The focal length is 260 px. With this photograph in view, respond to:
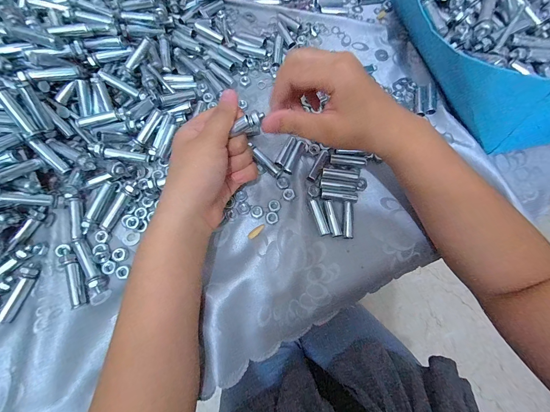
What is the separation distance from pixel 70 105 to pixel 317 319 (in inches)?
13.80

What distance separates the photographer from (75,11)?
0.935ft

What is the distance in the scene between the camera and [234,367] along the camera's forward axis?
23.6 centimetres

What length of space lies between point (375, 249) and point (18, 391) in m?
0.340

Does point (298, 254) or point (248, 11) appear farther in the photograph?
point (248, 11)

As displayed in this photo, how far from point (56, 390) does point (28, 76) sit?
0.941ft

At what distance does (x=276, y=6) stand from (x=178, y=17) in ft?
0.442

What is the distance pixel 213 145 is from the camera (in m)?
0.196

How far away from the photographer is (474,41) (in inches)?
10.44

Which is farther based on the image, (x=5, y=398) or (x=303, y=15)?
(x=303, y=15)

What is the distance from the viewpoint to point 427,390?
0.361 m

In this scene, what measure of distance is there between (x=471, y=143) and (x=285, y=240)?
24.2cm

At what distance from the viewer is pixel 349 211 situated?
273mm

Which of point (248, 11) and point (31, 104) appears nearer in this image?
point (31, 104)

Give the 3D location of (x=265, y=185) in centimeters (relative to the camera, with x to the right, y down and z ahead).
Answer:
(-1.0, -2.3, 28.8)

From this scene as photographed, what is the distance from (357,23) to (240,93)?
0.201 metres

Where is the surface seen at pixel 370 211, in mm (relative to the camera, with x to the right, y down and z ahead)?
(104, 6, 283)

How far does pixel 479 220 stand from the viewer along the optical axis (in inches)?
9.16

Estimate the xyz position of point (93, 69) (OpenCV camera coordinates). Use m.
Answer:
(-0.201, -0.151, 0.288)

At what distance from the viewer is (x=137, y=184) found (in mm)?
276

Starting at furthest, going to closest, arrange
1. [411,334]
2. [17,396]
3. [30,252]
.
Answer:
1. [411,334]
2. [30,252]
3. [17,396]

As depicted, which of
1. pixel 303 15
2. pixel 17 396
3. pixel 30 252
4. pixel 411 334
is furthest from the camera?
pixel 411 334

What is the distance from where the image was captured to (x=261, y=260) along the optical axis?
25.5 cm
